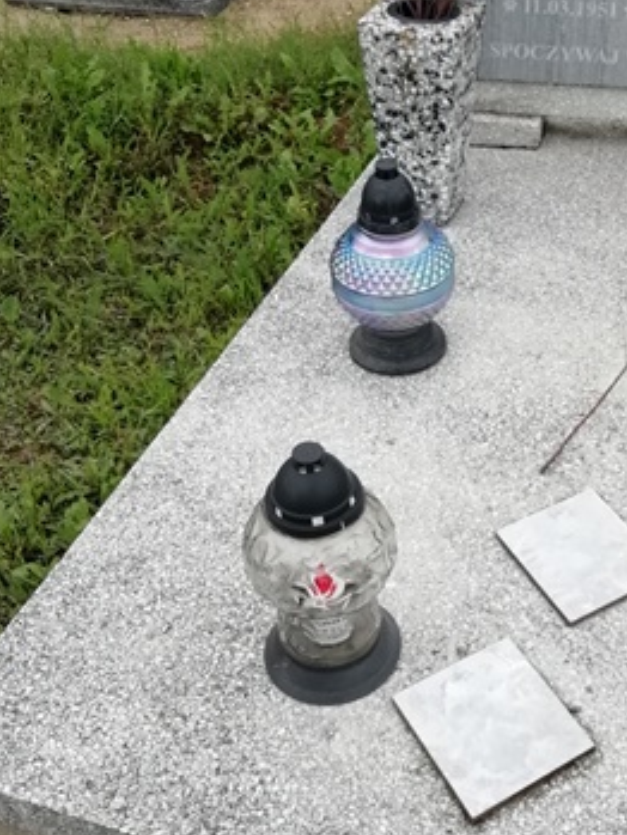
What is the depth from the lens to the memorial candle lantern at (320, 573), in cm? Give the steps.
Opposite edges: (303, 442), (348, 704)
True size parallel to the image plane ~ 26.9 cm
Size in pixels = sqrt((348 - 303)**2 + (704 - 442)**2) = 266 px
Focal length ~ 1150 px
Distance from the camera = focal length * true size / size in pixels = 1150 * 26.9 / 266 = 116.3 cm
